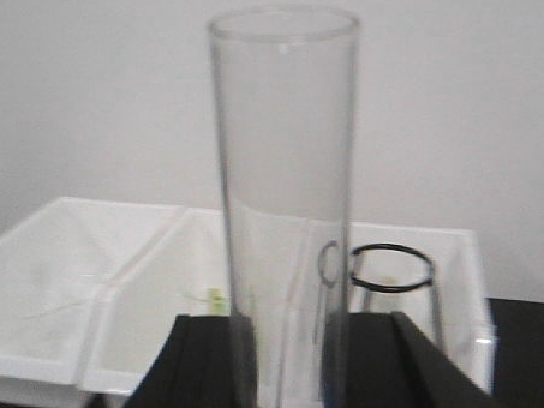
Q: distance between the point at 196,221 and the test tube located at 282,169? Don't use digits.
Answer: fifty-eight centimetres
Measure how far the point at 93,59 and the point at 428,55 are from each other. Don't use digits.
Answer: thirty-seven centimetres
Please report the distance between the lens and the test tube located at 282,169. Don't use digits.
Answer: nine centimetres
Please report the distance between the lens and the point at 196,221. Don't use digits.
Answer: sixty-seven centimetres
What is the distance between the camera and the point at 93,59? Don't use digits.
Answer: sixty-nine centimetres
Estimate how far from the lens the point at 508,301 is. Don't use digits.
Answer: sixty-nine centimetres
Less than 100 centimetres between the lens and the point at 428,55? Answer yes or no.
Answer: yes
